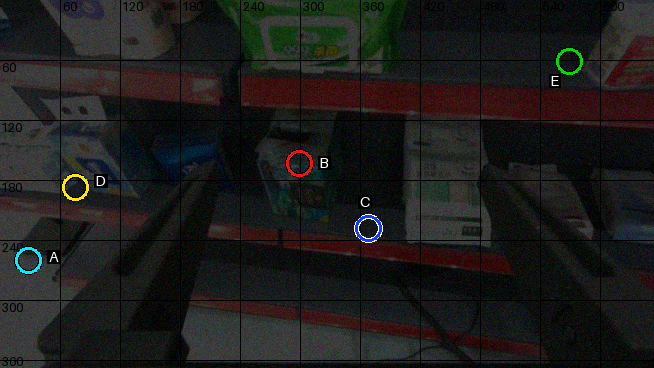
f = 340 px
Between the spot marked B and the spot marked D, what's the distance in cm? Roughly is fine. 69cm
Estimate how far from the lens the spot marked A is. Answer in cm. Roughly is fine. 153cm
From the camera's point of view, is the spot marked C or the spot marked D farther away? the spot marked D
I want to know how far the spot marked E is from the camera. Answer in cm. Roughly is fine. 43cm
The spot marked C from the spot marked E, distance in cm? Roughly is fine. 45cm
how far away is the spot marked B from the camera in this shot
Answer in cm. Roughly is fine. 62cm
